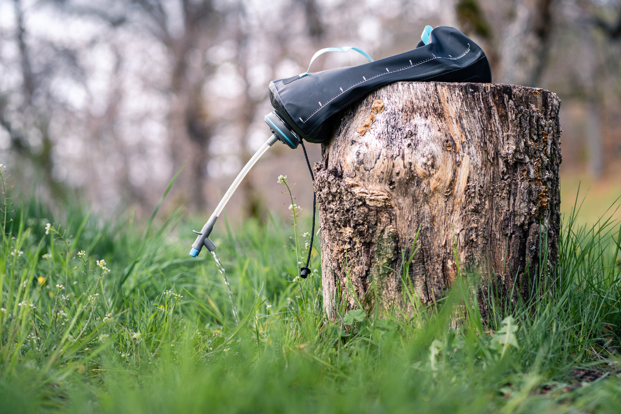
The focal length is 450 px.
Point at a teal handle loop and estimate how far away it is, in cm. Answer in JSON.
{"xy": [334, 50], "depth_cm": 64.7}
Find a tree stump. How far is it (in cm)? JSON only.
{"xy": [439, 190], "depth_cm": 56.2}
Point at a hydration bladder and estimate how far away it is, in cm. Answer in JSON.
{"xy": [349, 86], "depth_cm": 59.4}
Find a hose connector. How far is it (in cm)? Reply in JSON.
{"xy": [204, 237], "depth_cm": 65.4}
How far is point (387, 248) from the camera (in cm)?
57.4
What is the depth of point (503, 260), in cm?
57.4
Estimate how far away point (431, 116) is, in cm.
57.1
